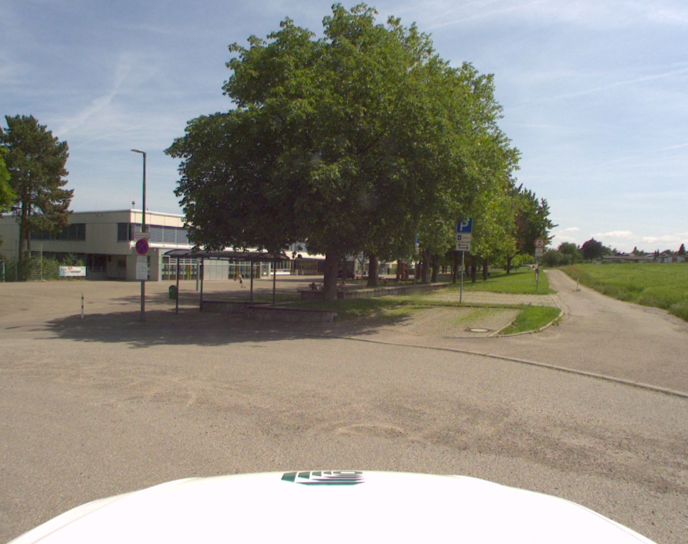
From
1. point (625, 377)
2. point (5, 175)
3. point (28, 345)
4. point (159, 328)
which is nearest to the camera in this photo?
point (625, 377)

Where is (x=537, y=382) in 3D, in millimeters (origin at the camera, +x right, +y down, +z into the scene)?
(2753, 1586, 7329)

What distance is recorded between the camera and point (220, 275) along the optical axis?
2407 inches

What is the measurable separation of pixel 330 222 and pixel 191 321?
6.12 m

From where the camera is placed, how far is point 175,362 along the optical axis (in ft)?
31.4

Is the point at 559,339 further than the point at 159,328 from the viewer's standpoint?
No

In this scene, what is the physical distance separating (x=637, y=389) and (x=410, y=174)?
9.43 metres

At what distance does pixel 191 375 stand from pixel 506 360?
565cm

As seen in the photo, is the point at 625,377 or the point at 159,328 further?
the point at 159,328

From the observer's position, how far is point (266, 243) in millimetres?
16006

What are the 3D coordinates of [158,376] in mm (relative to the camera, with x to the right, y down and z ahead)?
(-3159, 1749, 8168)

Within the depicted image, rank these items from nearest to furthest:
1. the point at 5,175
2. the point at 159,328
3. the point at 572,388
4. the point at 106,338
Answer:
the point at 572,388 < the point at 106,338 < the point at 159,328 < the point at 5,175

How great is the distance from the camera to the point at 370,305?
18.8 m

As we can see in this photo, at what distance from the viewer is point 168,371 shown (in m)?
8.69

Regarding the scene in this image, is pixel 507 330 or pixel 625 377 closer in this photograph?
pixel 625 377

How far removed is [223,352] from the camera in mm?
10891

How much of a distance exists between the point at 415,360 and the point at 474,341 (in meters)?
3.18

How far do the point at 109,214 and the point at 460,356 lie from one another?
56.7 m

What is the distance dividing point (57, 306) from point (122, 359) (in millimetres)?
16030

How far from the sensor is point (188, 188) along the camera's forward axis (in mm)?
18512

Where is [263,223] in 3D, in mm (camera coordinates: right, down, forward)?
(-2489, -1439, 14912)

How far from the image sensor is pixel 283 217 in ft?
49.2

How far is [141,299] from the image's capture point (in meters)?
27.6
